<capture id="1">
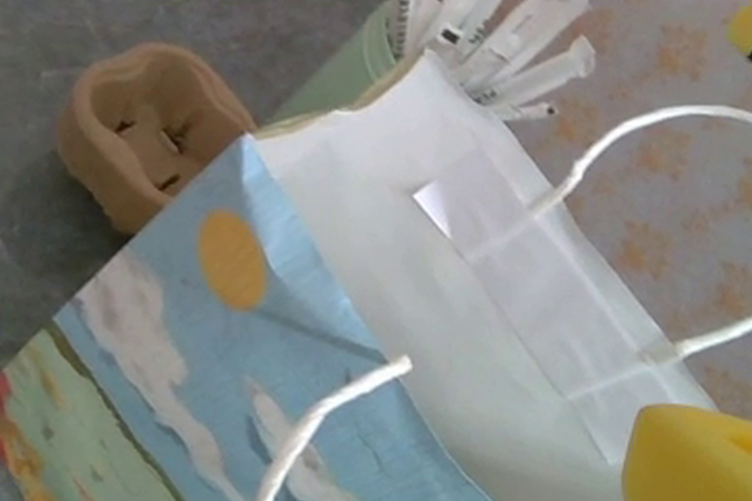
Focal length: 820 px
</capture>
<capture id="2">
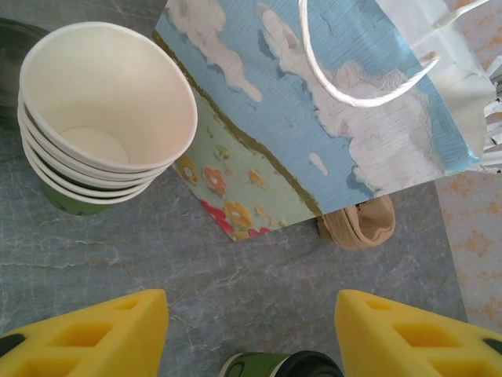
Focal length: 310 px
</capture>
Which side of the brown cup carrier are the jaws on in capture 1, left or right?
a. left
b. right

b

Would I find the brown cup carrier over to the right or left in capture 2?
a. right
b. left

a

